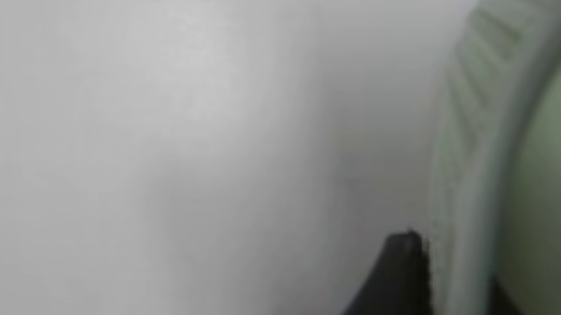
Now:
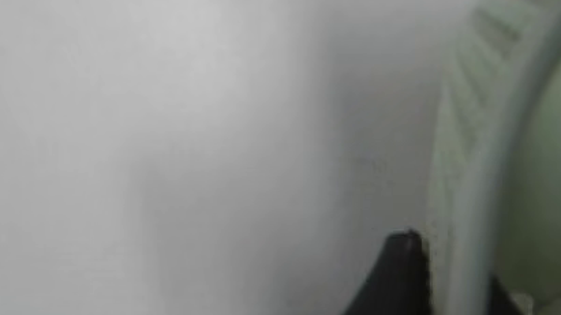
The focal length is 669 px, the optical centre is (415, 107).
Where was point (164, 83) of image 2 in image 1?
[172, 114]
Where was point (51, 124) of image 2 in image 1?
[72, 149]
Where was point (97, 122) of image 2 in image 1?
[113, 147]
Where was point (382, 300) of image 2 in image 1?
on the gripper
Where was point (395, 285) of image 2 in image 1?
on the gripper
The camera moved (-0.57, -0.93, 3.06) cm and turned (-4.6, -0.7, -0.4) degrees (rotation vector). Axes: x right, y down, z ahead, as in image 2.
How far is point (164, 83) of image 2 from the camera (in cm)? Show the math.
In image 1: (172, 114)
Lens distortion: small
Without the rotation = (172, 114) rotated by (4.6, 0.7, 0.4) degrees = (181, 59)
Shift in y = 59 - 83 = -24 px
Pixels from centre = 59 - 107 = -48 px
Depth = (focal length * move down - pixels from centre * move ahead) / shift = (669 * (-0.93) - (-48) * 3.06) / (-24) = (-622.17 - (-146.88)) / (-24) = -475.29 / (-24) = 19.8 cm
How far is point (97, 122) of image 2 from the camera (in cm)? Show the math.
In image 1: (113, 147)
Lens distortion: small
Without the rotation = (113, 147) rotated by (4.6, 0.7, 0.4) degrees = (123, 91)
Shift in y = 91 - 122 = -31 px
Pixels from centre = 91 - 107 = -16 px
Depth = (focal length * move down - pixels from centre * move ahead) / shift = (669 * (-0.93) - (-16) * 3.06) / (-31) = (-622.17 - (-48.96)) / (-31) = -573.21 / (-31) = 18.5 cm
